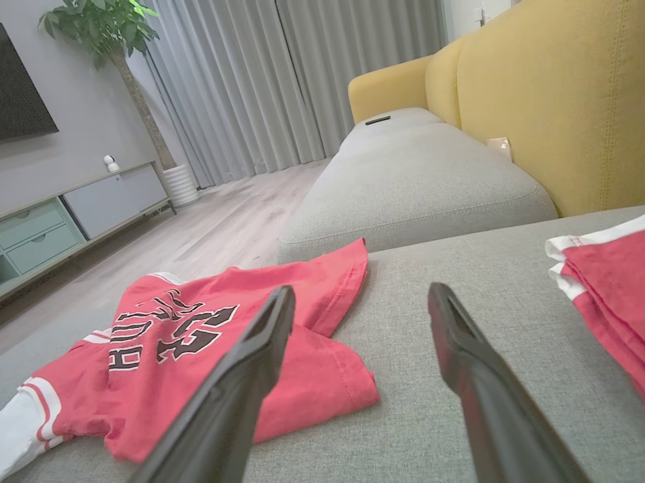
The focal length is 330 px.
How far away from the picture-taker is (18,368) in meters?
0.425

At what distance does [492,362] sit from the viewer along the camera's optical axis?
2.72 inches

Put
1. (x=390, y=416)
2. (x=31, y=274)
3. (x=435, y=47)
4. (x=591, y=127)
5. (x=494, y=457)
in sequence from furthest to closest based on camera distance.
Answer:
(x=435, y=47) → (x=31, y=274) → (x=591, y=127) → (x=390, y=416) → (x=494, y=457)

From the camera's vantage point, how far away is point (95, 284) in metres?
1.937

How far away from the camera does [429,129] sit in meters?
1.294

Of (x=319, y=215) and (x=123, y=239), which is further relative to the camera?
(x=123, y=239)

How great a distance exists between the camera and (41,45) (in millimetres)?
2690

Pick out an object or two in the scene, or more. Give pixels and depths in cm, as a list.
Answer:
- yellow backrest (631, 101): 41.5 cm

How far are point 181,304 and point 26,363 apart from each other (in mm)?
214

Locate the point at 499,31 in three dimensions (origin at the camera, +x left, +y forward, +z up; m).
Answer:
(-0.455, 0.838, 0.544)

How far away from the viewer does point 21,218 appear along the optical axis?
192.6 centimetres

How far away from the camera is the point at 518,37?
0.698 meters

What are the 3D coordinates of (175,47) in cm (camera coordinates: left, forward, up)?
(151.2, 370.3, 200.5)

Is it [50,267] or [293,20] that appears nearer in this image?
[50,267]

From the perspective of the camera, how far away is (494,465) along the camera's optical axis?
5.4cm

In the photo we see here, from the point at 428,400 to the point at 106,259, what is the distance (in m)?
2.708

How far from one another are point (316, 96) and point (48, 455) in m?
3.777

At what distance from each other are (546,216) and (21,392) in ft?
2.480
